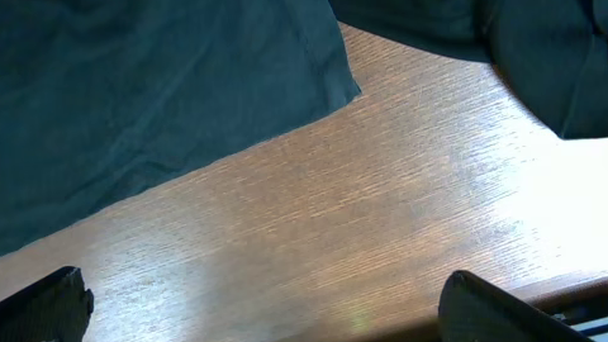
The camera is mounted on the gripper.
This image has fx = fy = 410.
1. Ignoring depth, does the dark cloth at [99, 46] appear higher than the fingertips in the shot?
Yes
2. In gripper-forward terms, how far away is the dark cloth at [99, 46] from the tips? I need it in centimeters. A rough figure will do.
21 cm
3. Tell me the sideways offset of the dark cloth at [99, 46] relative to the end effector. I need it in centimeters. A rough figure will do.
Left by 11 cm
